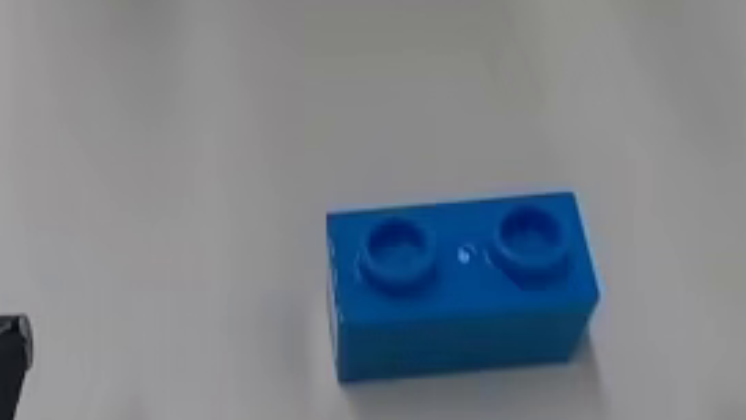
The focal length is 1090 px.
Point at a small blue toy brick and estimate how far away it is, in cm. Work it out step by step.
Pixel: (459, 286)
Edge pixels: (329, 298), (597, 275)
Size in pixels = √((597 - 329)² + (298 - 275)²) = 269 px
Physical size ≈ 3.4 cm
Distance = focal length · physical size / size in pixels = 1090 · 3.4 / 269 = 13.8 cm
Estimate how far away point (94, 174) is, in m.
0.18
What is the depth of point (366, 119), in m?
0.18
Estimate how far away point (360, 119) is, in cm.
17.9
